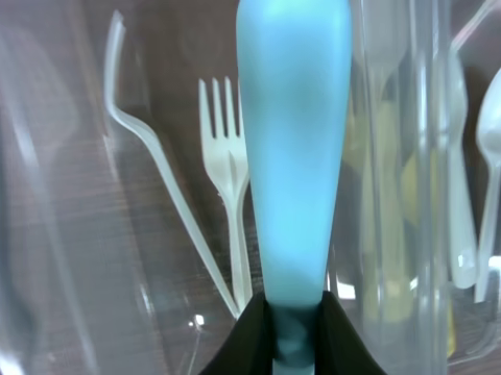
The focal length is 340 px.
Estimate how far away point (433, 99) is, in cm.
21.0
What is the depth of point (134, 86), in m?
0.176
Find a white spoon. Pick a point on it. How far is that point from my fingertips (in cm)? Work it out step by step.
Where the fingertips would meet: pixel (292, 307), depth ≈ 9.5 cm
White spoon: pixel (461, 224), depth ≈ 23.5 cm
Forward = object depth − fingertip depth = 23.5 − 9.5 = 14.0 cm
Right of the fingertips ≈ 11.6 cm
Down from the fingertips ≈ -0.8 cm
Straight-line distance = √(forward² + right² + down²) = √(14.0² + 11.6² + (-0.8)²) = 18.2 cm
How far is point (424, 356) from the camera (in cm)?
25.3
